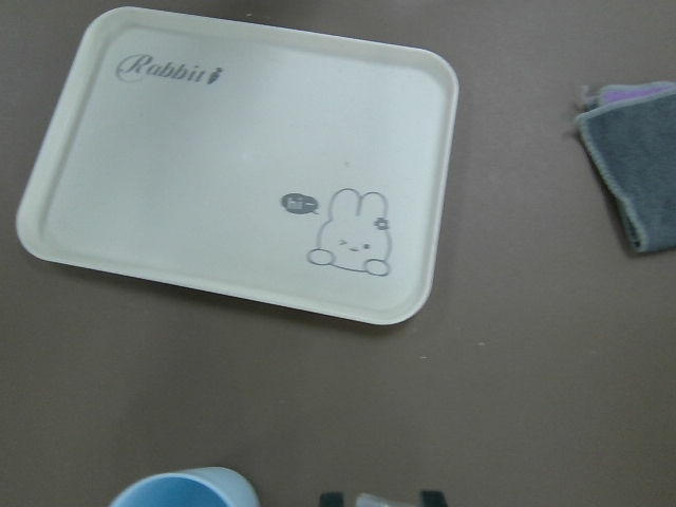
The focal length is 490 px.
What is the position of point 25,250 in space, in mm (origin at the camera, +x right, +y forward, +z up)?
(-235, 366, 1)

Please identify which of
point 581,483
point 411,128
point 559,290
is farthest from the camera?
point 411,128

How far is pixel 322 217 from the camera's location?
0.364m

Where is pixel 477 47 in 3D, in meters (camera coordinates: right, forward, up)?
(0.113, 0.399, 0.167)

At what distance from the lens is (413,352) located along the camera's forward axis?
337 mm

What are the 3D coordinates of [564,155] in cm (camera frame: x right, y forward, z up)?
(17.1, 37.1, 7.3)

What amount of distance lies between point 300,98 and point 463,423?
10.63 inches

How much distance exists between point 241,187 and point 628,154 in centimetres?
29.0

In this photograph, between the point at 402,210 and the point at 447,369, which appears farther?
the point at 402,210

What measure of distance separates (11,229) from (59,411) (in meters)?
0.144

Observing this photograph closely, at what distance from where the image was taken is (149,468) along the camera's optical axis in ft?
1.060

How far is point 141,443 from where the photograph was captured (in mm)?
328

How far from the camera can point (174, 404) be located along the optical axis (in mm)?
333

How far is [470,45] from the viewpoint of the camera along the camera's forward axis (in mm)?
399

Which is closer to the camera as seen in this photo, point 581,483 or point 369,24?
point 581,483

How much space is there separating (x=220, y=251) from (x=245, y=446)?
0.136m

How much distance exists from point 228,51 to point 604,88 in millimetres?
300

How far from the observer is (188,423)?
1.082ft

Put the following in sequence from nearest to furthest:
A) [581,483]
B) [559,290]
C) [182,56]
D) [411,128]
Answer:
[581,483]
[559,290]
[411,128]
[182,56]

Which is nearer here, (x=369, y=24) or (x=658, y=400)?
(x=658, y=400)

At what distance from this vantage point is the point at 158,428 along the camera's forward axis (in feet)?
1.081

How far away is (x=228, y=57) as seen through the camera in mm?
403

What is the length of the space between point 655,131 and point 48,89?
48.1 centimetres
